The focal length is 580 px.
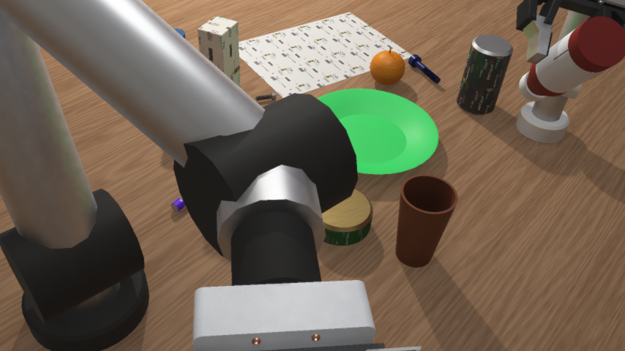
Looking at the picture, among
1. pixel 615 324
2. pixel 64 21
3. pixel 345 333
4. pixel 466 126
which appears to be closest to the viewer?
pixel 345 333

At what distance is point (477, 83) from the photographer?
3.131 feet

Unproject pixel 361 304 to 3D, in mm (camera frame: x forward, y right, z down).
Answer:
(343, 29, 77)

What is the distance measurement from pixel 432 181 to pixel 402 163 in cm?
16.4

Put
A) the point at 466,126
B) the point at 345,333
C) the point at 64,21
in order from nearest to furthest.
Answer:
the point at 345,333 → the point at 64,21 → the point at 466,126

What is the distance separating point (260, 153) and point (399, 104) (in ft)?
1.964

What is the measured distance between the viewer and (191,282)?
2.308ft

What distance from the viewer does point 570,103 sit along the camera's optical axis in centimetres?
104.0

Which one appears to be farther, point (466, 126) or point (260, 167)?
point (466, 126)

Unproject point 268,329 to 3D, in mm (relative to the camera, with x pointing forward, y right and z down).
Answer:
(325, -24, 86)

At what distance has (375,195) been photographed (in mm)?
835

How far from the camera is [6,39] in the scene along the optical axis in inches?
18.35

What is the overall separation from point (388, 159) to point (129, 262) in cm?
43.6

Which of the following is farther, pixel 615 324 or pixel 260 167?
pixel 615 324

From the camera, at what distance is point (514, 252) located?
2.520ft

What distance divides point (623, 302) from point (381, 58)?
53.9 cm

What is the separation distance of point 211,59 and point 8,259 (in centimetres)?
38.6

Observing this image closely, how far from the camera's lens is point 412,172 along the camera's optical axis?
876 millimetres

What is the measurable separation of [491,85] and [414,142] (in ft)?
0.545

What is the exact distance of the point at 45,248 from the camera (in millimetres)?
555

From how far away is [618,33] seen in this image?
1.524 feet

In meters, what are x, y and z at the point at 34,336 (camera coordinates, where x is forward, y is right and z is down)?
(0.631, -0.303, 0.176)
